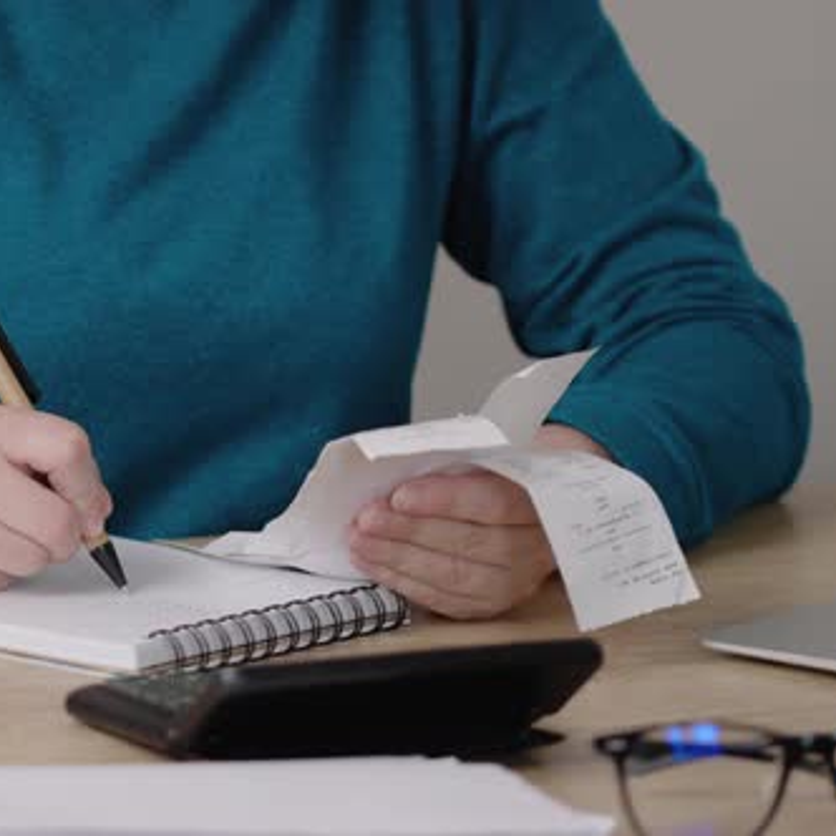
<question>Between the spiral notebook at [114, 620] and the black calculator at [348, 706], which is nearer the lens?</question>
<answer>the black calculator</answer>
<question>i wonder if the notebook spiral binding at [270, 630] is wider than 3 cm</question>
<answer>no</answer>
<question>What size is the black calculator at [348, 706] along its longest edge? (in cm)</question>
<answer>15.5 cm</answer>
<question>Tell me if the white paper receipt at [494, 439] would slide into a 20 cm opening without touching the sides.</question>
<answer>yes</answer>
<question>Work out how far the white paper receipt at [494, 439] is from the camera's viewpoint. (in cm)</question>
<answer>118.6 cm</answer>
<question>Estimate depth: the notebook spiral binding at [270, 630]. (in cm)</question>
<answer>115.6 cm</answer>
